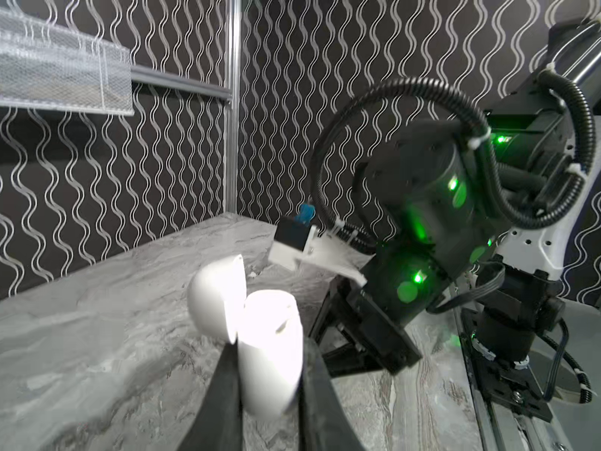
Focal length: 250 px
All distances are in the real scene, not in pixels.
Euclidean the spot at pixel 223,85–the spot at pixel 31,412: 85.6 centimetres
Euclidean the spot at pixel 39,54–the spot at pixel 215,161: 56.1 centimetres
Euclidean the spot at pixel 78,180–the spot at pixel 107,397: 43.0 centimetres
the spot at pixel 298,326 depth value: 8.3 centimetres
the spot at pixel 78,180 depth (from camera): 49.2 centimetres
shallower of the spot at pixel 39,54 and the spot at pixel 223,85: The spot at pixel 39,54
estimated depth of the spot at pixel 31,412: 26.0 centimetres
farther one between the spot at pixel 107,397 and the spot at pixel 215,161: The spot at pixel 215,161
